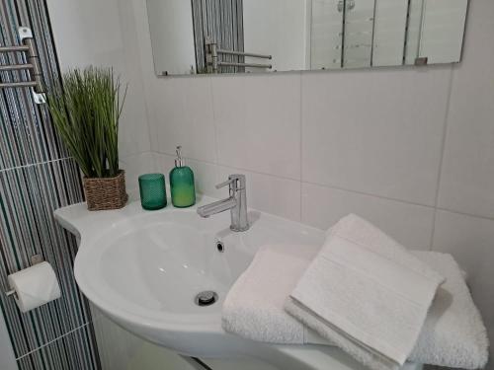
**Edge to edge, how wide is the toilet paper roll located at 35,286?
[A] 13 inches
[B] 23 inches
[C] 4 inches
[D] 7 inches**
[C]

**Measure the straight-line distance from the toilet paper roll located at 35,286 to the toilet paper holder located at 33,262.
[A] 3 inches
[B] 2 inches
[C] 7 inches**
[A]

**How wide is the woven basket located at 106,192, for grasping purposes?
[A] 6 inches
[B] 4 inches**
[B]

**how long is the green soap dispenser located at 182,184 actually, not in the image
[A] 6 inches
[B] 4 inches**
[A]

